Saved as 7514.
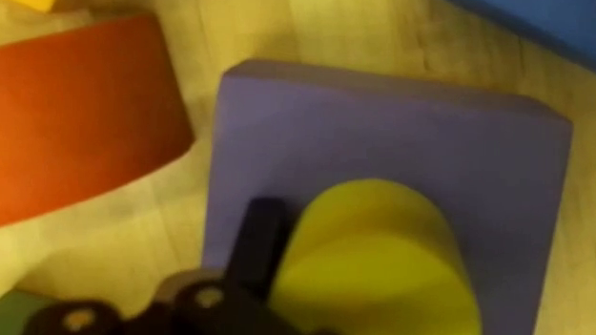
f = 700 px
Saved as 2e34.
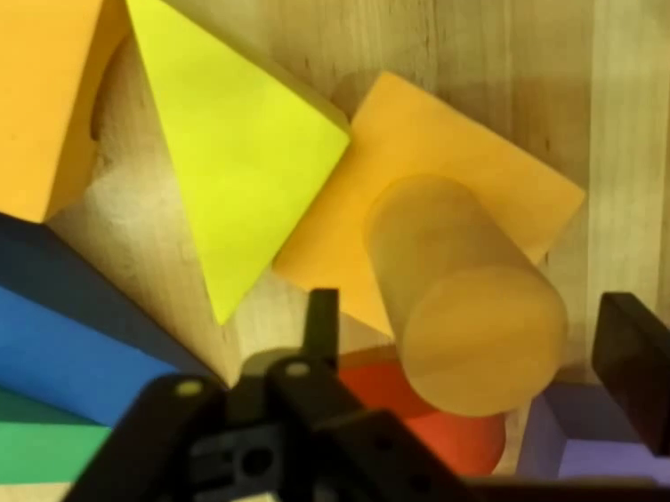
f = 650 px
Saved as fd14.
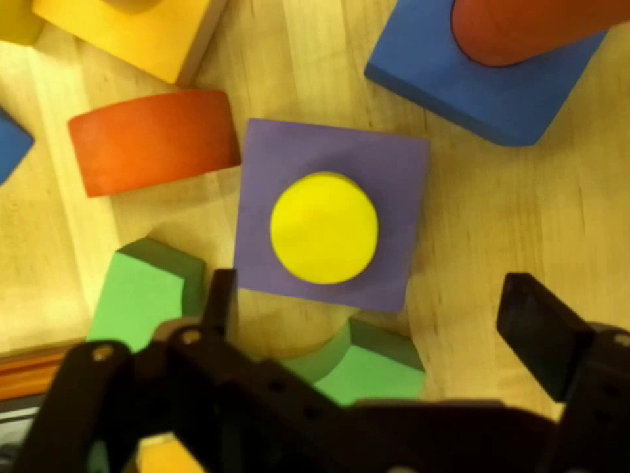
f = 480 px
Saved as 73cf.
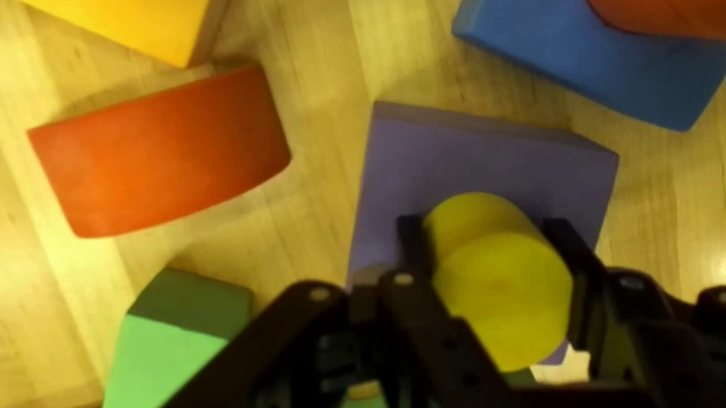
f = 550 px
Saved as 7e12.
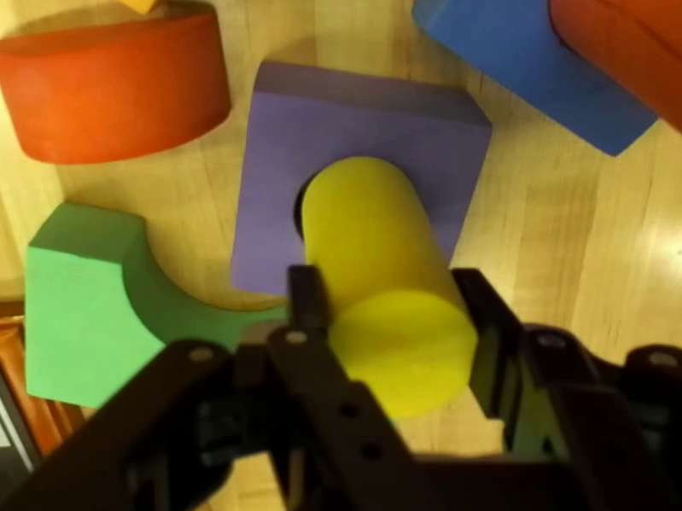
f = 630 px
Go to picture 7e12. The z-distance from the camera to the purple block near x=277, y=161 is 0.202m.
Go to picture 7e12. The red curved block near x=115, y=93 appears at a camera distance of 0.187m.
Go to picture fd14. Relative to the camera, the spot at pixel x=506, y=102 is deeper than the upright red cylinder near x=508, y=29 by 0.047m.
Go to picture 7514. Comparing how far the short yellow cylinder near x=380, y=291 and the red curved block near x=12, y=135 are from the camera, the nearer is the short yellow cylinder.
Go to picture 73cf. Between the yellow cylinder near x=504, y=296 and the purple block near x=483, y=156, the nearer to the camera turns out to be the yellow cylinder.
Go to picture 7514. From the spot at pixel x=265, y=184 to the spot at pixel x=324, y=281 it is 0.037m.
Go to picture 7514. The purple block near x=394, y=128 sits 0.150m from the camera.
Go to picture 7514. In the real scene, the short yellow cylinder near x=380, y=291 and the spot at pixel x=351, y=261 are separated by 0.007m, point to point.
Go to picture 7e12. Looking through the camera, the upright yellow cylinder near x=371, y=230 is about 0.164m away.
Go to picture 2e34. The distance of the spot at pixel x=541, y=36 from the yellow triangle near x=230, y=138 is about 0.108m.
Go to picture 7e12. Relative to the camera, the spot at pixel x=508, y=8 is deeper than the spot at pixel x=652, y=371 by 0.059m.
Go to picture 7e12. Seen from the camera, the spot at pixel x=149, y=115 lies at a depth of 0.194m.
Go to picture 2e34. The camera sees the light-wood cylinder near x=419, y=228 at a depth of 0.167m.
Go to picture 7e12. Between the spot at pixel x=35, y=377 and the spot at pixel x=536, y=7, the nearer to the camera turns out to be the spot at pixel x=536, y=7.
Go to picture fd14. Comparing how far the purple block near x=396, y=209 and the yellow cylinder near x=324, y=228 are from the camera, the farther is the purple block.
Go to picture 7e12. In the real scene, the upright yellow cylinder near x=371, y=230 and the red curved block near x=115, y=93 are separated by 0.092m, point to point.
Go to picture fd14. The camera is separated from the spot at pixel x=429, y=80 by 0.195m.
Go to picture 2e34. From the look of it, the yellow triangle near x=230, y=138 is 0.185m from the camera.
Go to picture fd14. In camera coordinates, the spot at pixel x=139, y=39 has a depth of 0.208m.
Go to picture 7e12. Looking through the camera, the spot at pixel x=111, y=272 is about 0.222m away.
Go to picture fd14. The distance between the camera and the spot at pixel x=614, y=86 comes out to 0.228m.
